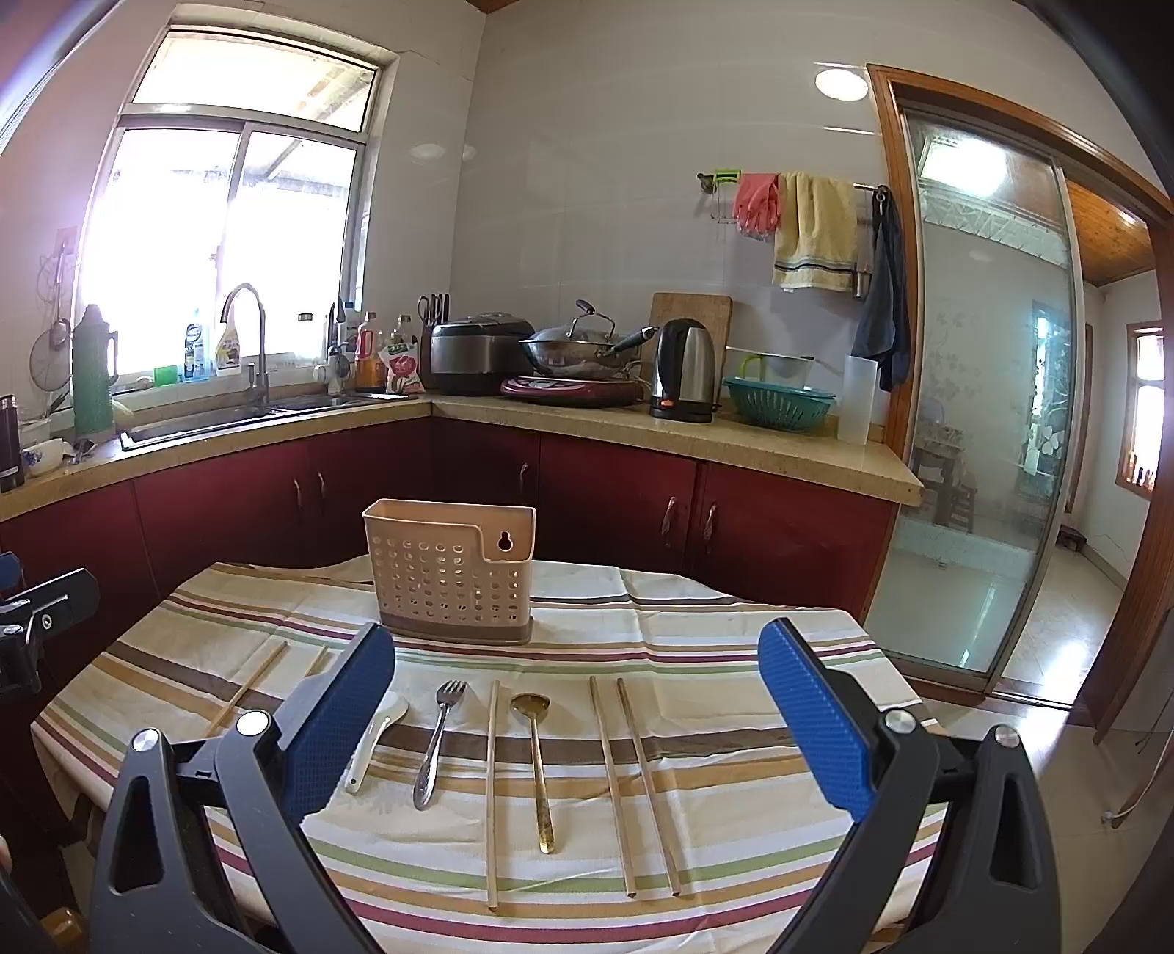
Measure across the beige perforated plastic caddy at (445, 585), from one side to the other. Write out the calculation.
Actual size ≈ 16.0 cm
Opposite edges: (443, 640), (450, 503)
Apparent size = √((450 - 443)² + (640 - 503)²) = 137 px
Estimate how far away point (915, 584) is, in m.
1.186
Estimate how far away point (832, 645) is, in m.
0.501
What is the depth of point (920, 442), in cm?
109.0
